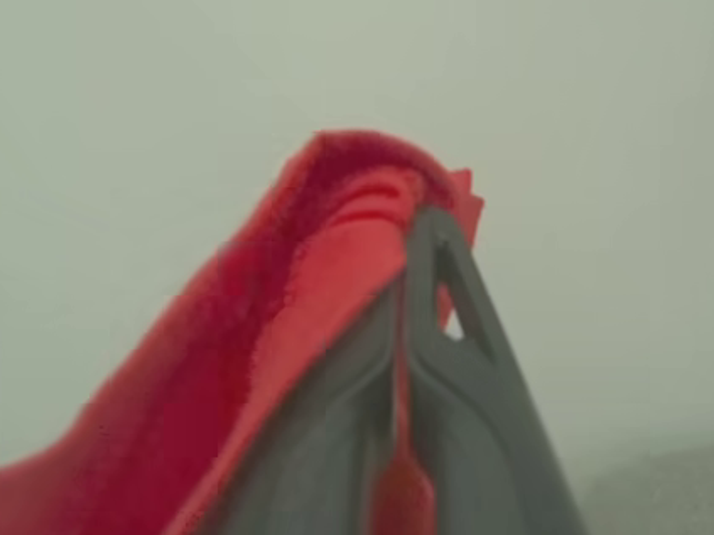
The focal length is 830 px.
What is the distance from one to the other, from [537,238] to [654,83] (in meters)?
0.117

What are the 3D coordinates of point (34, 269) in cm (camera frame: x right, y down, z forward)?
(-20.6, 0.0, 55.0)

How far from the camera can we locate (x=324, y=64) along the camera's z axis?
0.477m

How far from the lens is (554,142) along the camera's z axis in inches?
18.87

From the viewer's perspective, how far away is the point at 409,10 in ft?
1.505

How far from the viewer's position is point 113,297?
0.552m

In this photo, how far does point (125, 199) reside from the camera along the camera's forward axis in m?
0.524

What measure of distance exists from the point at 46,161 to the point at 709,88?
1.317 ft

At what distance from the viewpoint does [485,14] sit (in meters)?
0.455

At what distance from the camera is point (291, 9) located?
0.466 m

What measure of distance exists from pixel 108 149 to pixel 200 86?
71mm

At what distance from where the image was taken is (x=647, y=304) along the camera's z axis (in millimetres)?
514

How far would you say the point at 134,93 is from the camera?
49.6 cm

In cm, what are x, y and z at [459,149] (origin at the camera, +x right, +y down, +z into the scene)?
(6.2, -7.2, 48.8)

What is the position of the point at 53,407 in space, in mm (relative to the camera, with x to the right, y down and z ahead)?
(-206, 95, 590)
